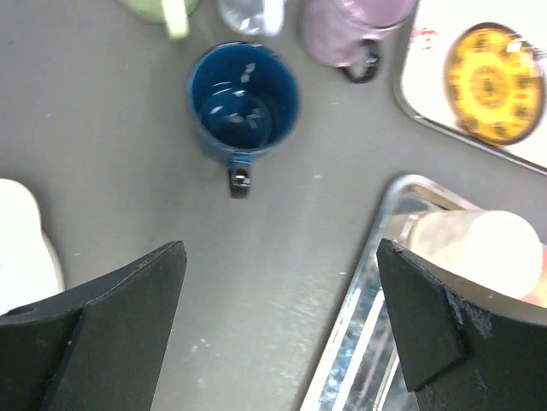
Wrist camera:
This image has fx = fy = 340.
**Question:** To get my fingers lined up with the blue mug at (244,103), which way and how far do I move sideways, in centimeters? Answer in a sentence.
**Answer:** Measured sideways from the fingers, the position of the blue mug at (244,103) is 3.7 cm left.

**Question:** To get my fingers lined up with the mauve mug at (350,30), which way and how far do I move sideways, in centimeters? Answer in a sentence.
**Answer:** Measured sideways from the fingers, the position of the mauve mug at (350,30) is 6.3 cm right.

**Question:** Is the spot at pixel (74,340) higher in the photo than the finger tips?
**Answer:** No.

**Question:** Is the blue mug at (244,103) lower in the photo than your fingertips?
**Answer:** No.

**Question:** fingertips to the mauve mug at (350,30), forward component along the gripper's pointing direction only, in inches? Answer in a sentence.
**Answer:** The approach-axis offset between the TCP and the mauve mug at (350,30) is 9.2 in.

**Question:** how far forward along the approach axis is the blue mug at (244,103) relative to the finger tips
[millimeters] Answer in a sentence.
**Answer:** Only counting the approach direction, the blue mug at (244,103) is forward of the fingertip plane by 216 mm.

